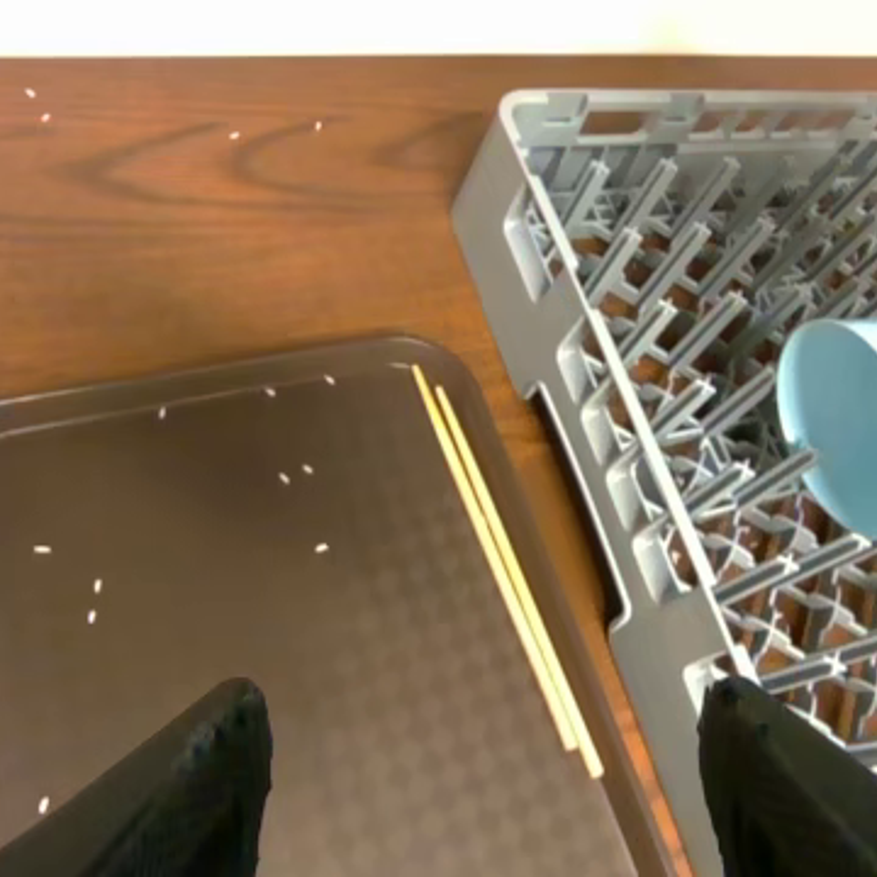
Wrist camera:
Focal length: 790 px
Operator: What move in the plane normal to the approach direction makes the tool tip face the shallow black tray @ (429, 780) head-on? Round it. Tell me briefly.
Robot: 3 centimeters left and 25 centimeters down, then it's aligned.
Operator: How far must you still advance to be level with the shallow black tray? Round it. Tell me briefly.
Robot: Around 21 centimeters to go.
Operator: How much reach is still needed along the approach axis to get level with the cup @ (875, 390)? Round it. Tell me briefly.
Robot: Estimated 28 centimeters.
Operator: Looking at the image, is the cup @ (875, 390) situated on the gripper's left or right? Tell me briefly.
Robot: The cup @ (875, 390)? right.
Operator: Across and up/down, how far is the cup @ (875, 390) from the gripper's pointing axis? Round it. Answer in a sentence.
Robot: Aligning the claw with the cup @ (875, 390) in gripper coordinates takes 19 centimeters right and 7 centimeters down.
